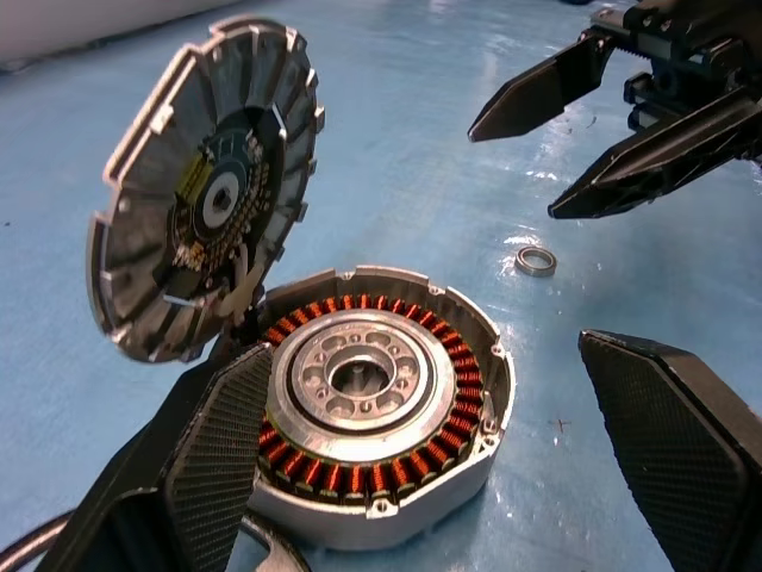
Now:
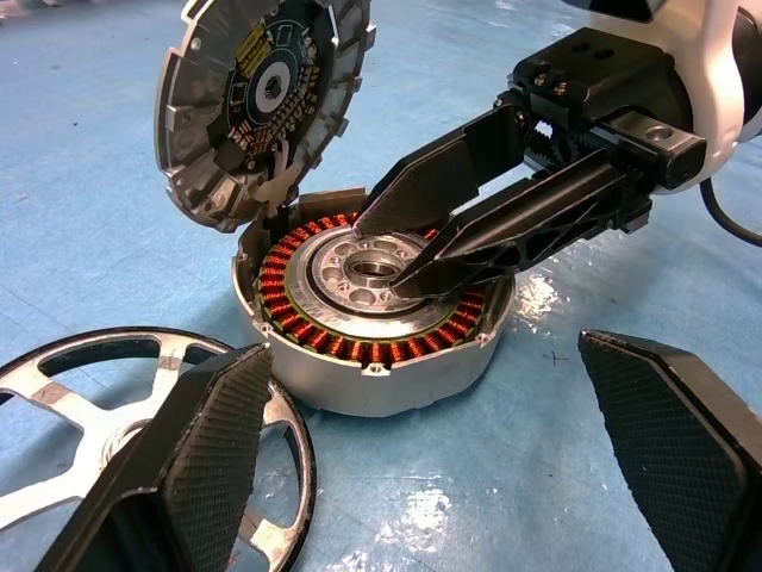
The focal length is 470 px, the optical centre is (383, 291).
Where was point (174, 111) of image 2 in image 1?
[109, 278]
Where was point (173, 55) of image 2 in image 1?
[98, 223]
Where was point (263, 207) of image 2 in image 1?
[228, 320]
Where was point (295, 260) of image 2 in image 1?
[273, 372]
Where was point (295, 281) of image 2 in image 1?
[277, 402]
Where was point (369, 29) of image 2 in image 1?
[318, 113]
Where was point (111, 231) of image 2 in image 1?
[62, 352]
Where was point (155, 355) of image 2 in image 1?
hidden
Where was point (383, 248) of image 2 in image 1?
[366, 339]
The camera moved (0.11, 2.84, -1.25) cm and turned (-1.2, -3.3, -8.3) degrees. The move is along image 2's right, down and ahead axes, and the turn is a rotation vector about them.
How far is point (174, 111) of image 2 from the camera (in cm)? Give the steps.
Same point in image 1: (109, 278)
Lens distortion: small
Corrected for the turn = (109, 278) rotated by (1.2, 3.3, 8.3) degrees = (149, 232)
Shift in y = 232 - 111 = 121 px
Pixels from centre = 232 - 291 = -59 px
Depth = (focal length * move down - pixels from centre * move ahead) / shift = (470 * 2.84 - (-59) * (-1.25)) / 121 = (1334.8 - 73.75) / 121 = 1261.05 / 121 = 10.4 cm
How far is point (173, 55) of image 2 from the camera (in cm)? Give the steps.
Same point in image 1: (98, 223)
Lens distortion: small
Corrected for the turn = (98, 223) rotated by (1.2, 3.3, 8.3) degrees = (146, 178)
Shift in y = 178 - 55 = 123 px
Pixels from centre = 178 - 291 = -113 px
Depth = (focal length * move down - pixels from centre * move ahead) / shift = (470 * 2.84 - (-113) * (-1.25)) / 123 = (1334.8 - 141.25) / 123 = 1193.55 / 123 = 9.7 cm
